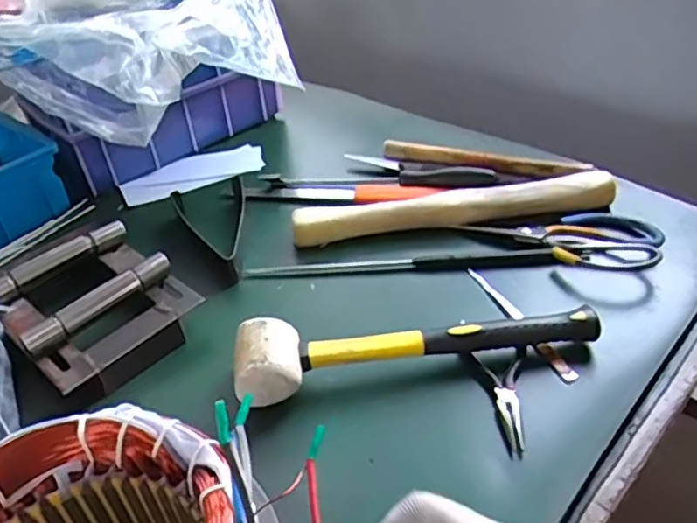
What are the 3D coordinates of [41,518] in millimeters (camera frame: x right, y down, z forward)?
(-136, 114, 285)

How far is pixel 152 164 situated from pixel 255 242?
0.20 meters

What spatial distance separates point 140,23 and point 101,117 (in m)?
0.12

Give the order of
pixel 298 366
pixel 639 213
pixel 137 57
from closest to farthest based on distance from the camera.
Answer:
pixel 298 366 < pixel 137 57 < pixel 639 213

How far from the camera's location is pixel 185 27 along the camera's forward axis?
0.64 m

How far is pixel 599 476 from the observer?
0.44m

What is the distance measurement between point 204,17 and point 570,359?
47.1 centimetres

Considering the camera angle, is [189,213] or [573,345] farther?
[189,213]

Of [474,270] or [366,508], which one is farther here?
[474,270]

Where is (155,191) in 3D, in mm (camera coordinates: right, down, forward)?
(-226, -81, 753)

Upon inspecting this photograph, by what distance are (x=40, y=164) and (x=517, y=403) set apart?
0.55 m

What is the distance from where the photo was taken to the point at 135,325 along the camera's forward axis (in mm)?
543

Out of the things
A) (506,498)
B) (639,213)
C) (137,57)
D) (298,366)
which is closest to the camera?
(506,498)

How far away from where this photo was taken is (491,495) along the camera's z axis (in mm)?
431

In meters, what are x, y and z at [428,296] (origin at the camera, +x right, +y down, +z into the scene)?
(0.076, 0.034, 0.619)

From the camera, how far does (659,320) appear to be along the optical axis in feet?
1.79

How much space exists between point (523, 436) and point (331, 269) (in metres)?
0.24

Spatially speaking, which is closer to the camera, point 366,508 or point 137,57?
point 366,508

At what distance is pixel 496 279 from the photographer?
603 millimetres

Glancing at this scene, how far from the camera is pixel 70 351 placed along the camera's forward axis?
20.67 inches

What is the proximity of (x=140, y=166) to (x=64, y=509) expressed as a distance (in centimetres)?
55.5

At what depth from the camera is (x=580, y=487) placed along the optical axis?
0.43 metres

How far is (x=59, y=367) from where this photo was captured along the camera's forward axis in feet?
1.67
